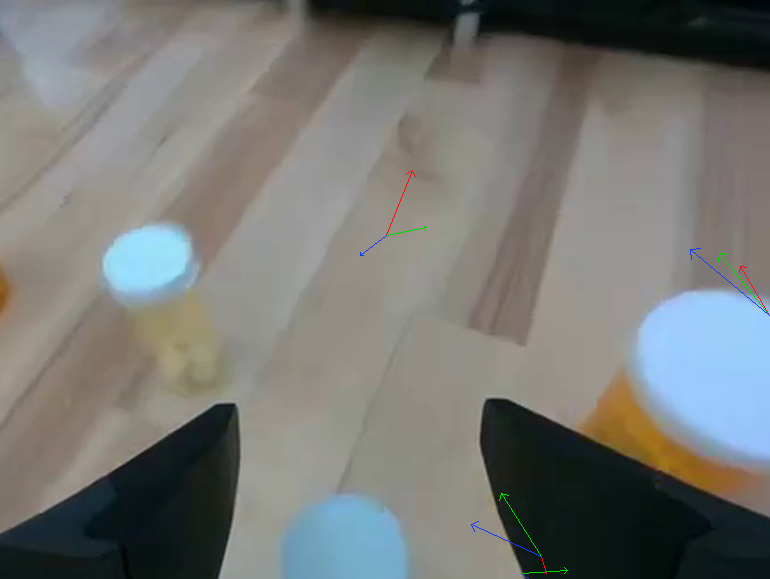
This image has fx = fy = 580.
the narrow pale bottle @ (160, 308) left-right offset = 2 inches left
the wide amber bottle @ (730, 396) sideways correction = 3 inches right
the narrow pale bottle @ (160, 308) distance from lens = 7 inches
